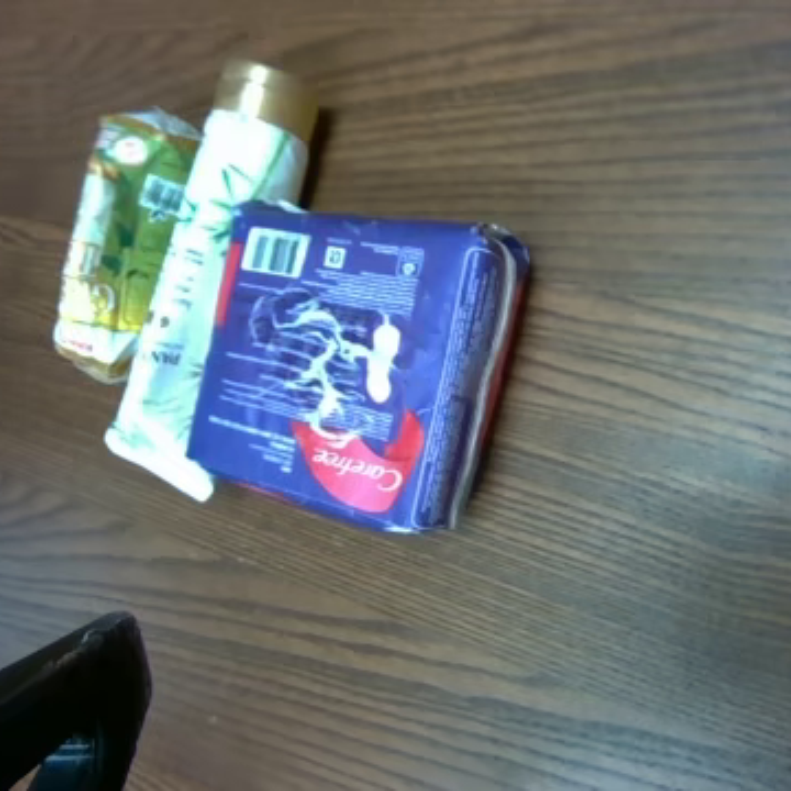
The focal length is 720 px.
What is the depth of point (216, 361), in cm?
30.7
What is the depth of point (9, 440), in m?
0.448
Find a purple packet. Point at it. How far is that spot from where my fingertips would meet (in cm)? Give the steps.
Where the fingertips would meet: at (486, 654), depth ≈ 9.5 cm
Purple packet: at (370, 304), depth ≈ 27.9 cm
Forward = object depth - fingertip depth = 27.9 - 9.5 = 18.4 cm
Right of the fingertips ≈ -4.6 cm
Down from the fingertips ≈ -6.9 cm
Straight-line distance = √(forward² + right² + down²) = √(18.4² + (-4.6)² + (-6.9)²) = 20.2 cm
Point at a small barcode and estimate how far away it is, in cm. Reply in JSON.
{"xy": [277, 249], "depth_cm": 29.8}
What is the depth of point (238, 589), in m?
0.366
